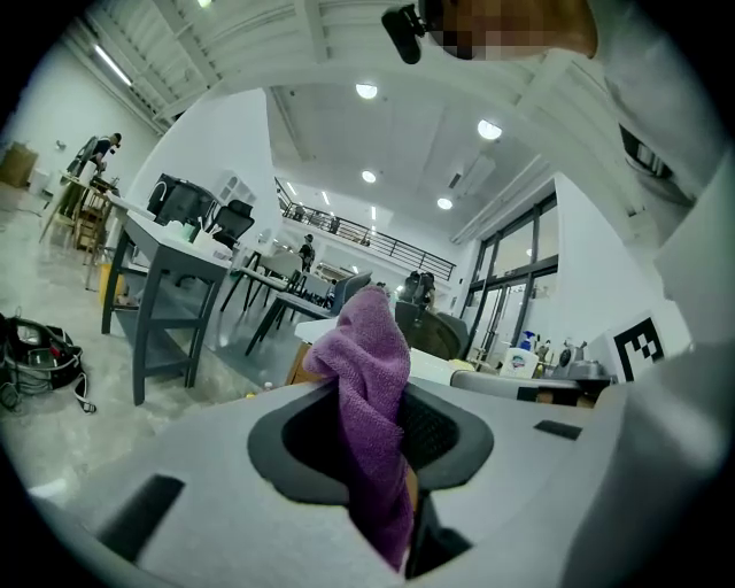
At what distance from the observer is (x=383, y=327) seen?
96 millimetres

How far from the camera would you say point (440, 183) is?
5029mm

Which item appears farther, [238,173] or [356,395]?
[238,173]

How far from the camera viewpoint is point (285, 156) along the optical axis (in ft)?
19.82

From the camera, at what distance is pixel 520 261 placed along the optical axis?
3.30 m

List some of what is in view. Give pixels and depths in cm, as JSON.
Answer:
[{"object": "cloth", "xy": [371, 366], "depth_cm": 8.3}]

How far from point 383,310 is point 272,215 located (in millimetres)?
5478

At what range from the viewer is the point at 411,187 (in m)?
5.84

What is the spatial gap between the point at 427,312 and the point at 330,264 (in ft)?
20.26

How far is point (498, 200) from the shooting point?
12.287ft

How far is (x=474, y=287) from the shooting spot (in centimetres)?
492.8

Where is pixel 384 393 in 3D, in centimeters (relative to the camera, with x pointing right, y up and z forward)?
(0.8, -5.0, 7.8)

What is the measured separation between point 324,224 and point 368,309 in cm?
746.3

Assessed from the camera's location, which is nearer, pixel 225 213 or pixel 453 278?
pixel 225 213

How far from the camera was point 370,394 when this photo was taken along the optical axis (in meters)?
0.08

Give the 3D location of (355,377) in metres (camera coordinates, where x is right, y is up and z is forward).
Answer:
(-0.006, -0.044, 0.083)

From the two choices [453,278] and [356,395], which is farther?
[453,278]

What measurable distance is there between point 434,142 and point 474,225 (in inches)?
115.88
